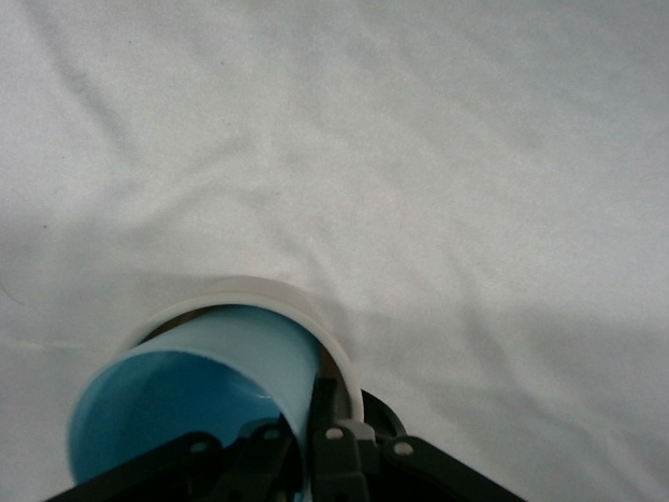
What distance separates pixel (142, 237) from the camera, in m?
about 0.221 m

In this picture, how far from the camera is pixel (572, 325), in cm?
about 25.1 cm

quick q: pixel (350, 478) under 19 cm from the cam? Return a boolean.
true

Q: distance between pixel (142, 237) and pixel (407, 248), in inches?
about 5.7 in

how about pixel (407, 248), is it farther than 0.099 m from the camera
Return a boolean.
true

